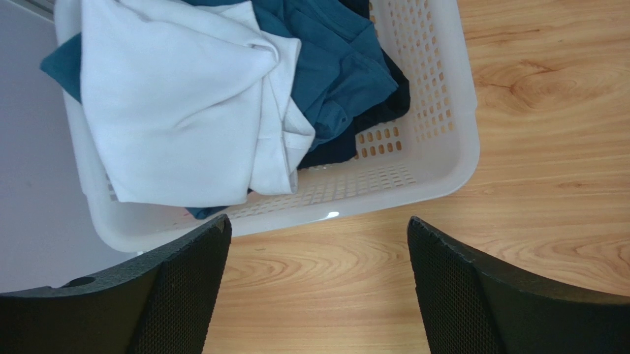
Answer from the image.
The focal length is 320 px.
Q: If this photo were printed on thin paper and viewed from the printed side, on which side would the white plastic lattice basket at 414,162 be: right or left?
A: Right
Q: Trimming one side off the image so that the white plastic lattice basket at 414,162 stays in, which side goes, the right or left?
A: Left
